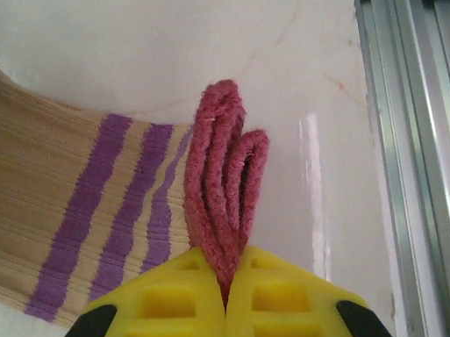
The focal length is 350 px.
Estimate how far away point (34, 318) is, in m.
0.128
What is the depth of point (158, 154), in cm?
14.9
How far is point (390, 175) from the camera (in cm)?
16.5
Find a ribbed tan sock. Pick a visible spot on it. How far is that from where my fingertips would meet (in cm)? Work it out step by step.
Where the fingertips would meet: at (227, 266), depth ≈ 9.4 cm
Ribbed tan sock: at (61, 195), depth ≈ 14.1 cm
Ahead = object depth − fingertip depth = 14.1 − 9.4 = 4.7 cm
Right of the fingertips ≈ -6.7 cm
Down from the fingertips ≈ -1.1 cm
Total distance = √(ahead² + right² + down²) = √(4.7² + (-6.7)² + (-1.1)²) = 8.3 cm
